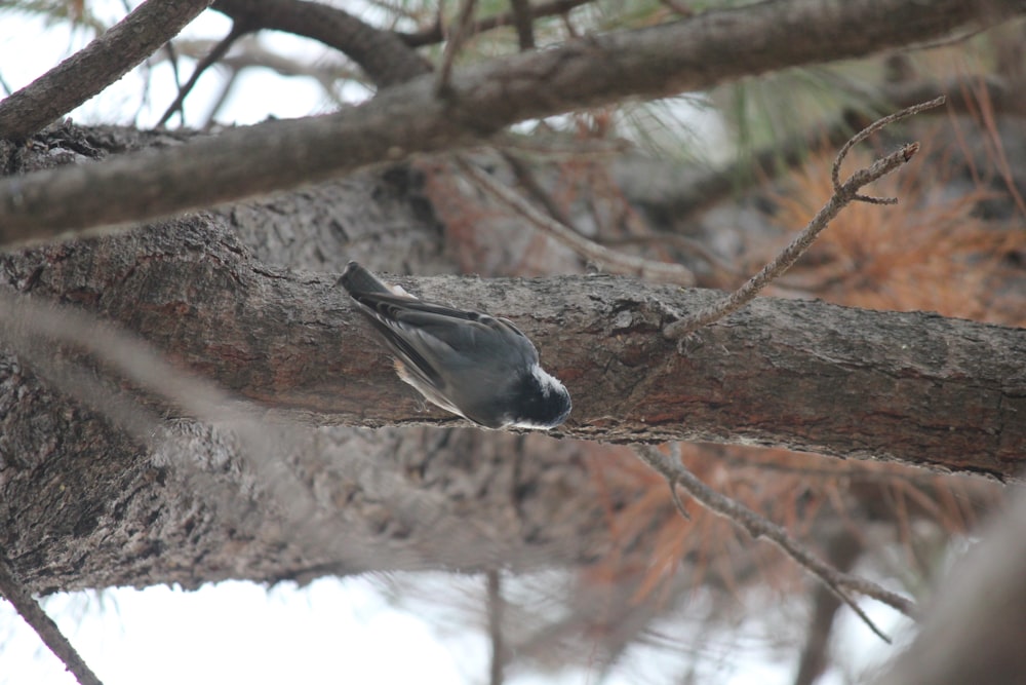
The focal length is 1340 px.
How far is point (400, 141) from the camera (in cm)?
41.5
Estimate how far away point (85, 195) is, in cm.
40.5
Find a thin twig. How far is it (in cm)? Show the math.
Location: (776, 537)
Endpoints: (636, 447), (913, 615)
Apparent size = √((913 − 636)² + (615 − 447)²) = 324 px
Real size ≈ 15.5 cm
Depth = focal length × real size ÷ apparent size = 1340 × 15.5 ÷ 324 = 64.1 cm
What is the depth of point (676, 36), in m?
0.411
